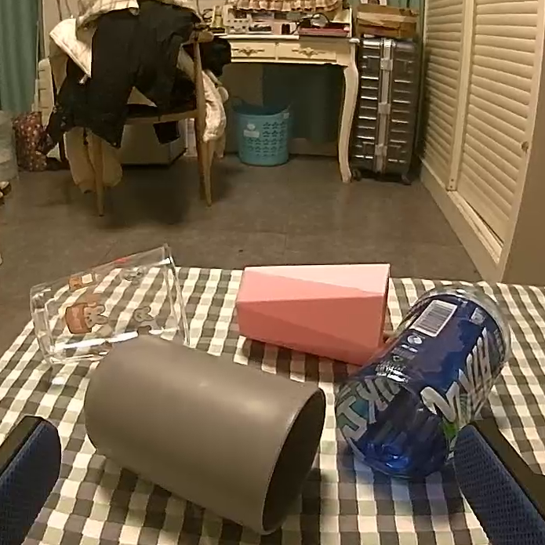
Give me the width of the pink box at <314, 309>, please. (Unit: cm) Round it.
6

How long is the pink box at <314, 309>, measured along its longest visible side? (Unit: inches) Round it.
4

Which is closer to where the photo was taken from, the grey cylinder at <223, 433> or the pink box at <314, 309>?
grey cylinder

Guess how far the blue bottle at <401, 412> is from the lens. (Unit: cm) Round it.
21

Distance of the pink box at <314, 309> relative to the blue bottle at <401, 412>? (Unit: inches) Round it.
4

